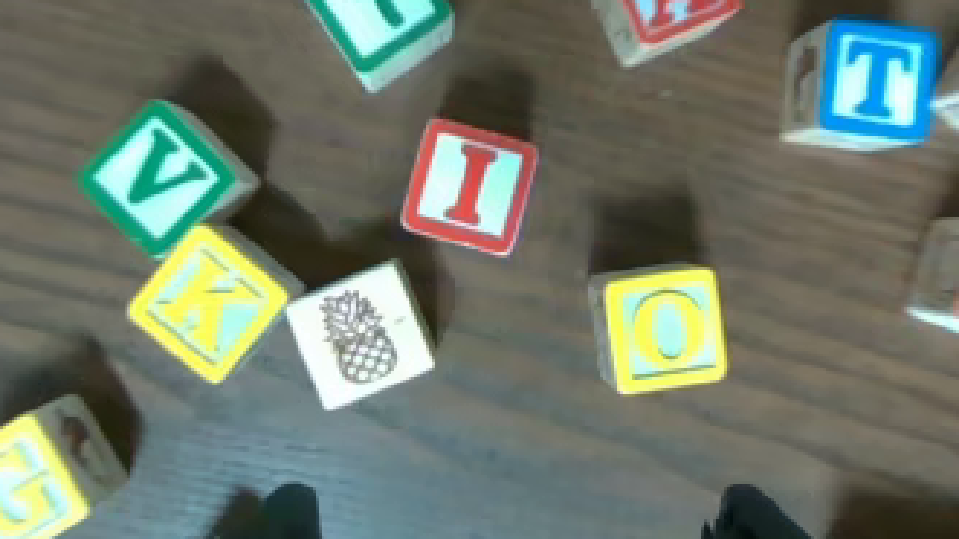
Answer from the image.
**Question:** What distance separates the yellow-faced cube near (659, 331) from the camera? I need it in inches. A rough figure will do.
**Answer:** 10 in

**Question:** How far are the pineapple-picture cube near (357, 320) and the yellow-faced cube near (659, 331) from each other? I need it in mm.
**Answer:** 78 mm

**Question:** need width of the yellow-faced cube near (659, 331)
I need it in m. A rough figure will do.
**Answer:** 0.03 m

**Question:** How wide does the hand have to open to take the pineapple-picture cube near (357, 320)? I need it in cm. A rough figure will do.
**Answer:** 3 cm

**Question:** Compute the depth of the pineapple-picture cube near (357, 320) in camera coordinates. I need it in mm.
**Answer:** 241 mm

